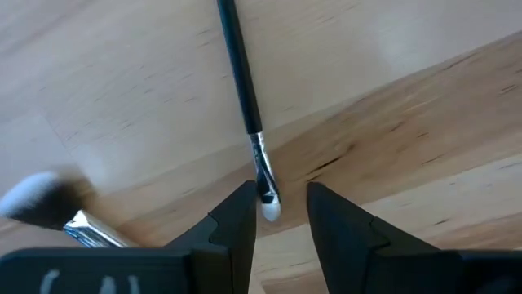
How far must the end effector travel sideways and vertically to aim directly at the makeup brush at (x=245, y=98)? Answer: left 1.6 centimetres, up 4.1 centimetres
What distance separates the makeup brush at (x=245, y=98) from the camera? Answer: 9.1 centimetres
